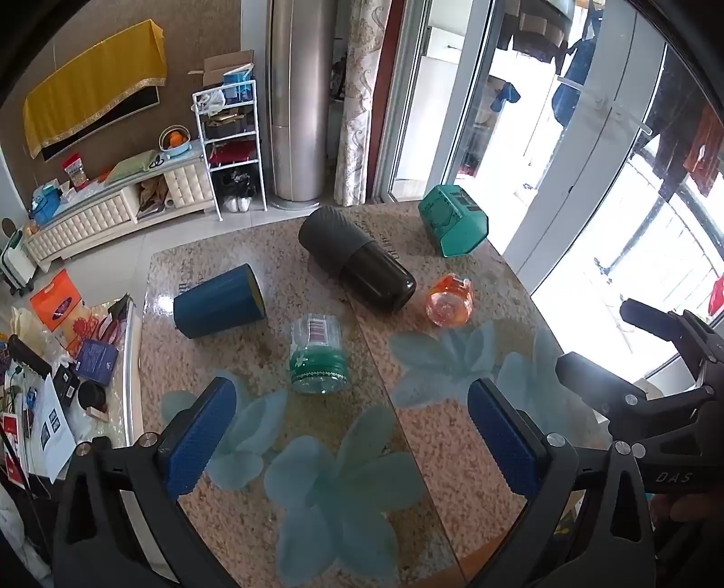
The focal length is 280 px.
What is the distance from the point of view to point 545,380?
0.353 metres

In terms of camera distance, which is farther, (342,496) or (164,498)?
(342,496)

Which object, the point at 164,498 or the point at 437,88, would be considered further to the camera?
the point at 437,88

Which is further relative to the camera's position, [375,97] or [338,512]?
[375,97]

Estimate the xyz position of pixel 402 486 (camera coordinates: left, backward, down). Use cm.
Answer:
(-5.1, -26.3, 21.0)

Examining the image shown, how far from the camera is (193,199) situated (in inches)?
58.18

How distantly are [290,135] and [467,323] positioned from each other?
1.406 m

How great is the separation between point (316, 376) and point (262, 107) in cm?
154.8

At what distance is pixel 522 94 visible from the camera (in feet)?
3.470

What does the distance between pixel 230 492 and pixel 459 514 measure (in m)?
0.267

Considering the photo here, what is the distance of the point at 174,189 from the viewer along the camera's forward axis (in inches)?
53.60

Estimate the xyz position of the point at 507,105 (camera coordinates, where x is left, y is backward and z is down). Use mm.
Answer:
(-917, -1198, -1197)

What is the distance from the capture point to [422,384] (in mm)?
338

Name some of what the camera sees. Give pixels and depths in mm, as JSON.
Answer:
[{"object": "teal box", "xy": [454, 222], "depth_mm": 405}, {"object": "orange jar", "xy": [449, 300], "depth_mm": 353}, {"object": "black flask", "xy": [357, 260], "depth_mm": 369}, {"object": "table", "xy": [452, 452], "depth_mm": 288}, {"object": "cup", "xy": [219, 300], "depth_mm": 306}]

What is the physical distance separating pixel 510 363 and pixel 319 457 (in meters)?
0.299

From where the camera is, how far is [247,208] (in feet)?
5.269

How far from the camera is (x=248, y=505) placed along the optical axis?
23.1cm

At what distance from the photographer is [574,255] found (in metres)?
0.609
